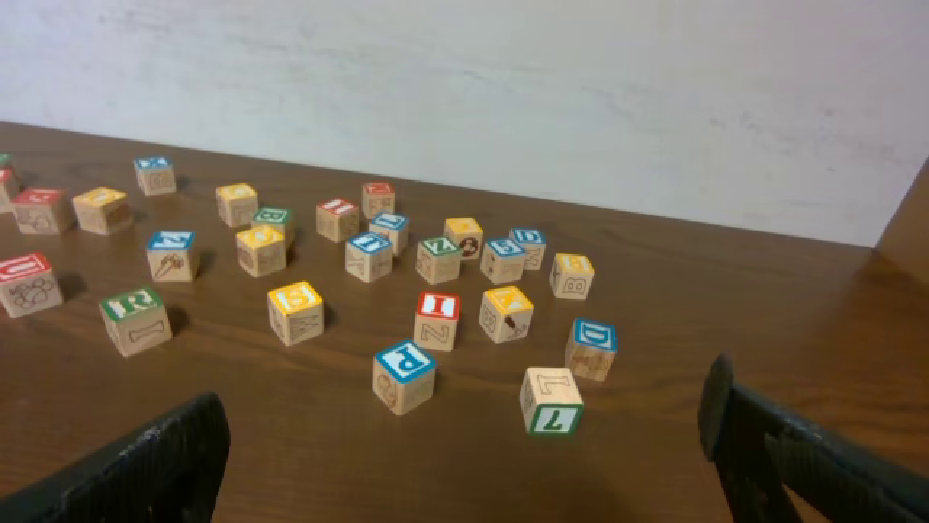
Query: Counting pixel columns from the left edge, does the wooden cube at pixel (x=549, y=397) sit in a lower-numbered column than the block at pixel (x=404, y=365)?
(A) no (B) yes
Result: (A)
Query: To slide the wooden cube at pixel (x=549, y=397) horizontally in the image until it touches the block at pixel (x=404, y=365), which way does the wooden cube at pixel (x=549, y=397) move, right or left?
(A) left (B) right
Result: (A)
